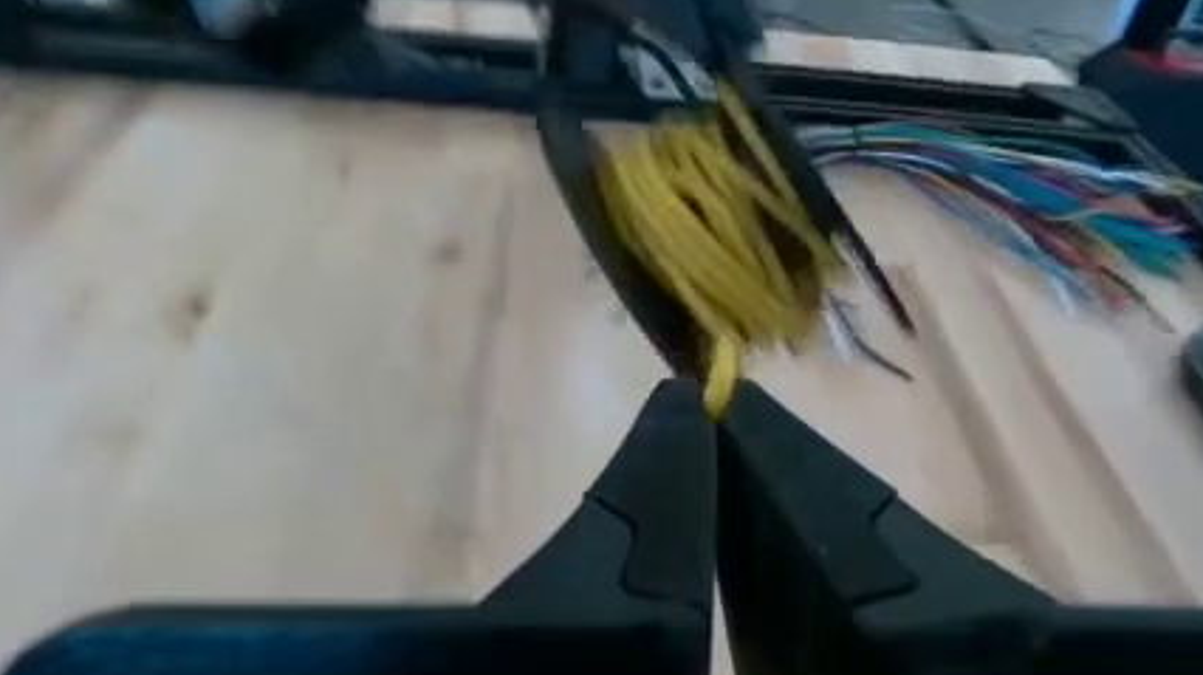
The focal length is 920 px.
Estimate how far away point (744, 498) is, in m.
0.083
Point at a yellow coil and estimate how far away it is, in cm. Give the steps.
Location: (698, 204)
Edge pixels: (660, 283), (801, 204)
Size in the image = √((801 - 660)² + (283 - 204)²) = 162 px
Physical size ≈ 2.3 cm
Depth = focal length · physical size / size in the image = 920 · 2.3 / 162 = 13.1 cm
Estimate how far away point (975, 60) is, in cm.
71.5
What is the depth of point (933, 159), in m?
0.556
